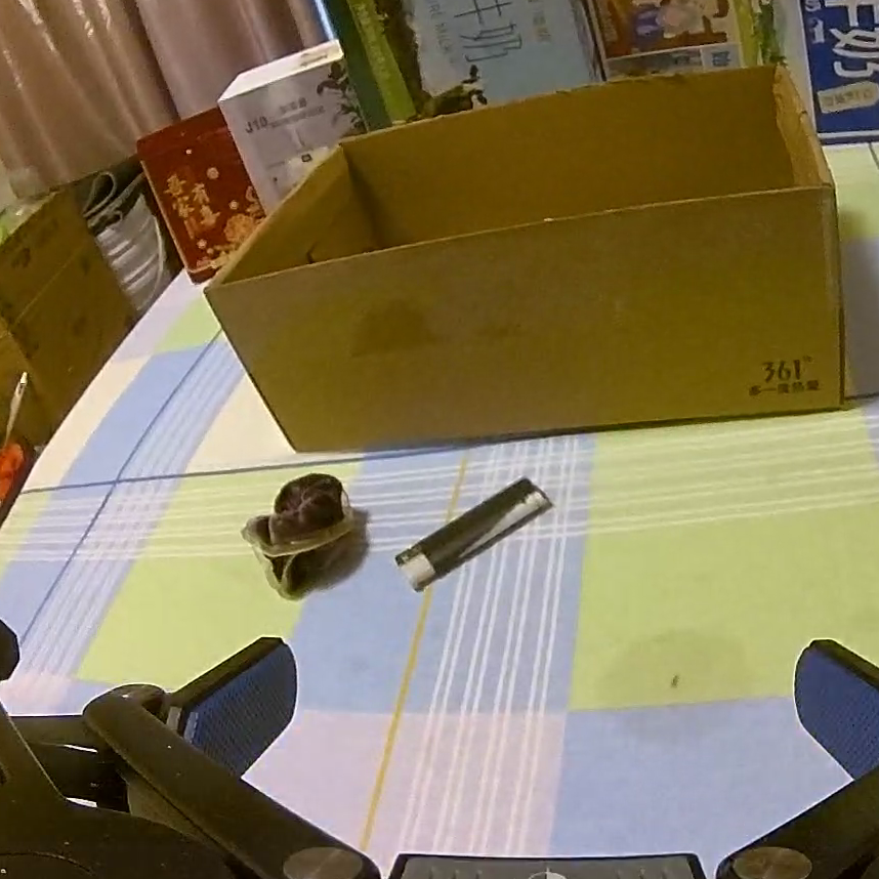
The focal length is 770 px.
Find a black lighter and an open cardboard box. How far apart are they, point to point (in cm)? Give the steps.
Black lighter: pixel (474, 538), depth: about 37.8 cm
Open cardboard box: pixel (549, 328), depth: about 37.7 cm
Gap in the image plane: about 11.0 cm
Depth gap = 37.8 - 37.7 = 0.1 cm
Total distance = sqrt(gap in the image plane^2 + depth gap^2) = sqrt(11.0^2 + 0.1^2) = 11.0 cm
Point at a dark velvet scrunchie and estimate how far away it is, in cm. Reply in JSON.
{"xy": [303, 533], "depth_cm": 37.0}
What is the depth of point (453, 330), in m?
0.386
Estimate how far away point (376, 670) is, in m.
0.338
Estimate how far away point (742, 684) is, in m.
0.289
